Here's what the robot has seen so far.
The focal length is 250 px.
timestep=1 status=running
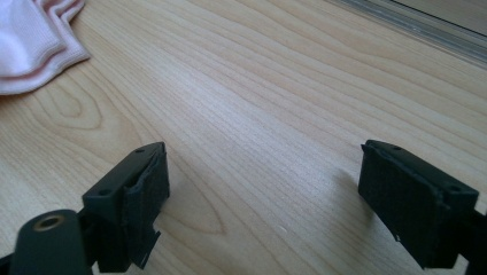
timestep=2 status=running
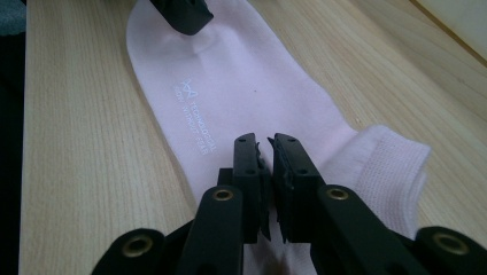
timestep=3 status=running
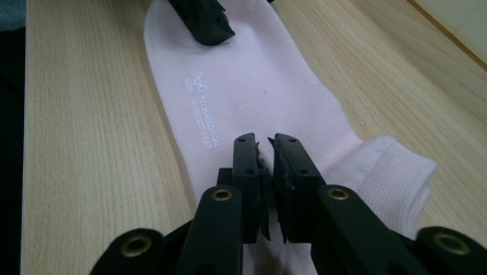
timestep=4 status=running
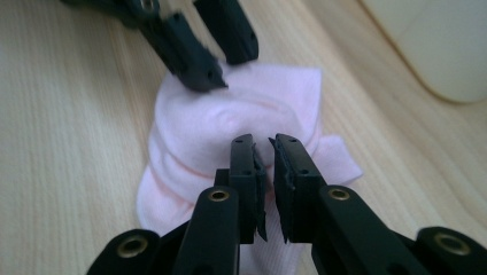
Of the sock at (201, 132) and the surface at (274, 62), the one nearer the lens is the sock at (201, 132).
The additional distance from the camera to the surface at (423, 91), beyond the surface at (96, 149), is 3.8cm.
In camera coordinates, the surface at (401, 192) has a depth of 12.9cm.
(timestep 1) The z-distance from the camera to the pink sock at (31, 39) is 13.8cm.
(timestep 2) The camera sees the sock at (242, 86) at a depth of 13.6cm.
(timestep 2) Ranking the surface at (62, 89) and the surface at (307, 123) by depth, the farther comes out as the surface at (62, 89).
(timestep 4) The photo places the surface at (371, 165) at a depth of 13.4cm.
